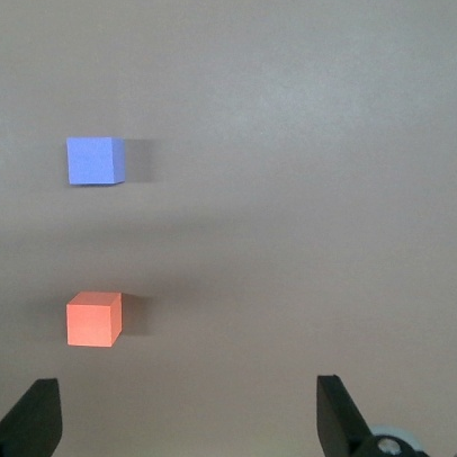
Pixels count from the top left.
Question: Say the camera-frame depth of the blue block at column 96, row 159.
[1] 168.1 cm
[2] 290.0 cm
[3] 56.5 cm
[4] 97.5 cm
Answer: 3

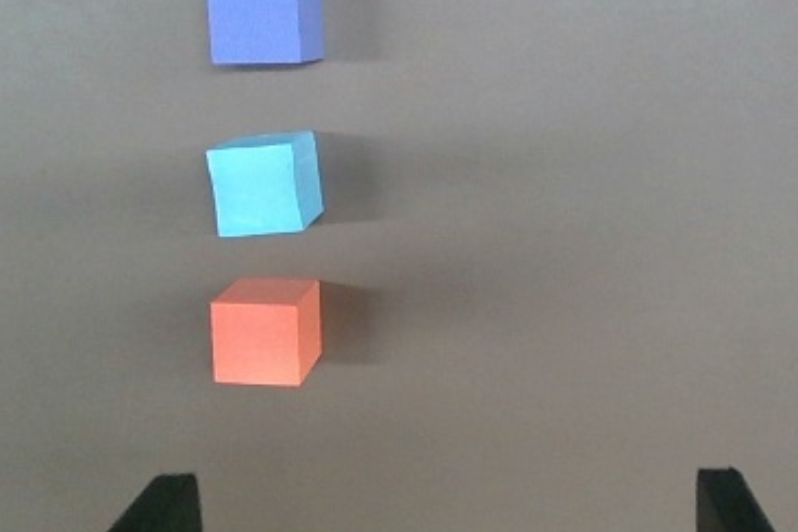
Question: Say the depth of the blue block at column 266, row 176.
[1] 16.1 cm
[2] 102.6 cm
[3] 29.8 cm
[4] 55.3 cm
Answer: 4

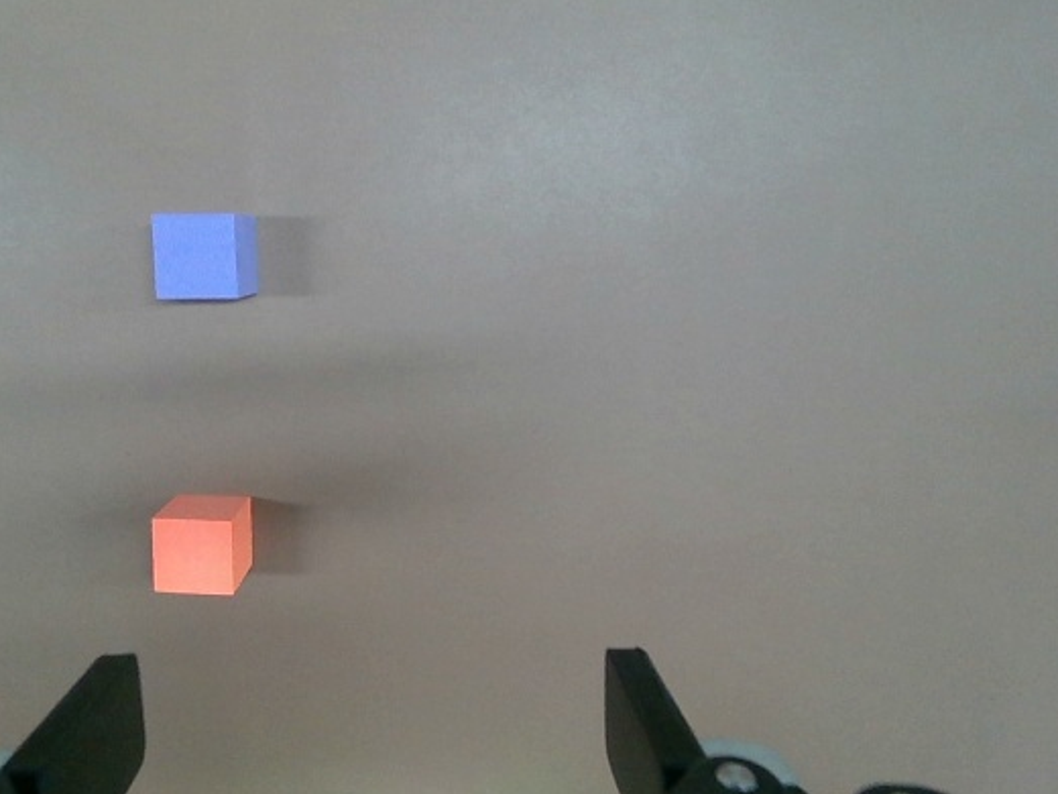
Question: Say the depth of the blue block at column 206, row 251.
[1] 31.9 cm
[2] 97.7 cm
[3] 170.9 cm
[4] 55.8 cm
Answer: 4

